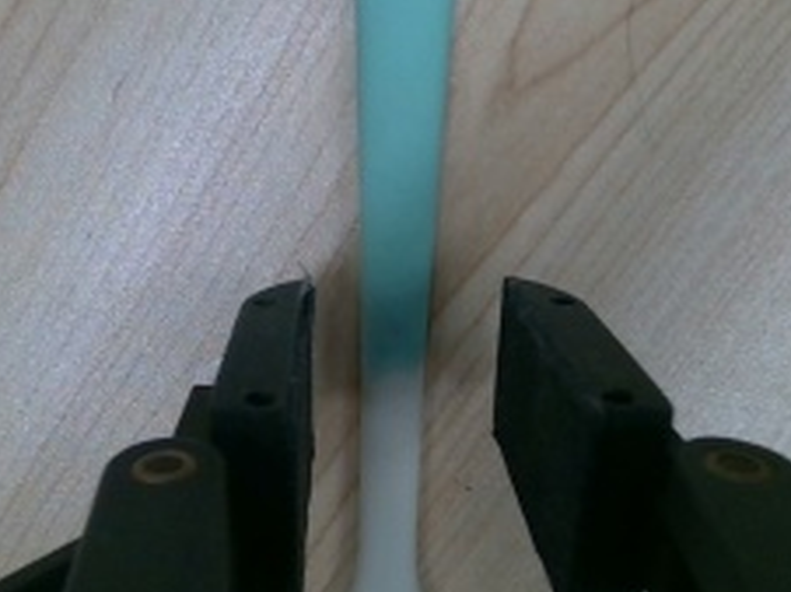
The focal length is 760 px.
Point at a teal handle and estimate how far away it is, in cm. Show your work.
Position in the image: (393, 187)
Edge pixels: (358, 126), (442, 126)
Size in the image = 442 − 358 = 84 px
True size ≈ 1.2 cm
Depth = focal length × true size / size in the image = 760 × 1.2 / 84 = 10.9 cm
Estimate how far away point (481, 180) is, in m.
0.114
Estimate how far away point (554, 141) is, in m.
0.112
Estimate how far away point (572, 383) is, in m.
0.074
